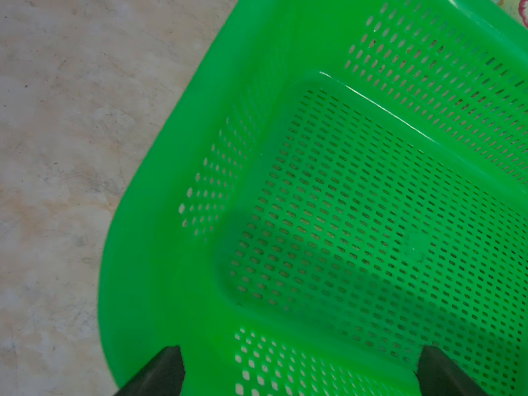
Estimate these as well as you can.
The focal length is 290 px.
The side-to-side move that centers the gripper on the green basket located at x=391, y=189 is 7.6 centimeters to the right.
